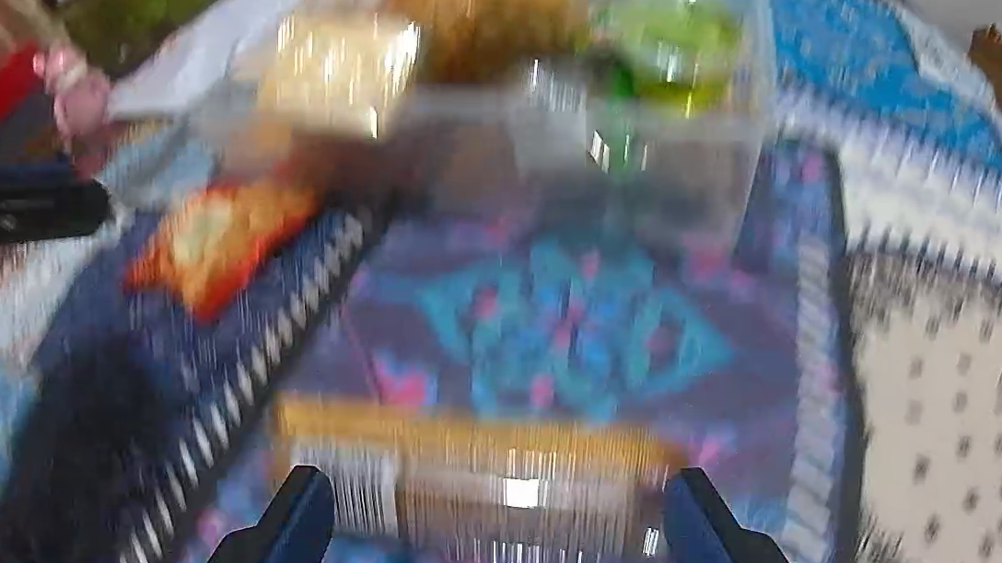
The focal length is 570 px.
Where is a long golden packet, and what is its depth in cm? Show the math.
Position in the image: (475, 456)
Edge pixels: (466, 560), (481, 418)
Apparent size = √((481 − 466)² + (560 − 418)²) = 143 px
Actual size ≈ 3.8 cm
Depth = focal length × actual size / apparent size = 570 × 3.8 / 143 = 15.1 cm
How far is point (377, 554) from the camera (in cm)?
15.7
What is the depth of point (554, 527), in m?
0.133
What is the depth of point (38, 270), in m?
0.338
